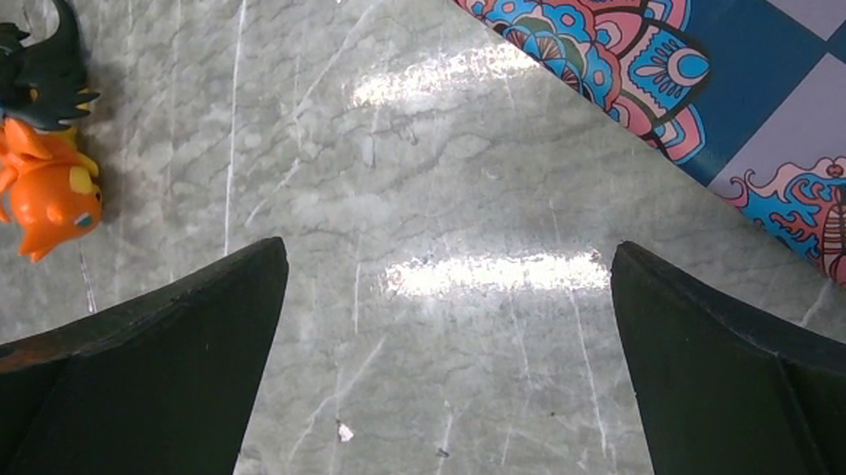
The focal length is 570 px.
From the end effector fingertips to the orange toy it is 23.5 centimeters.
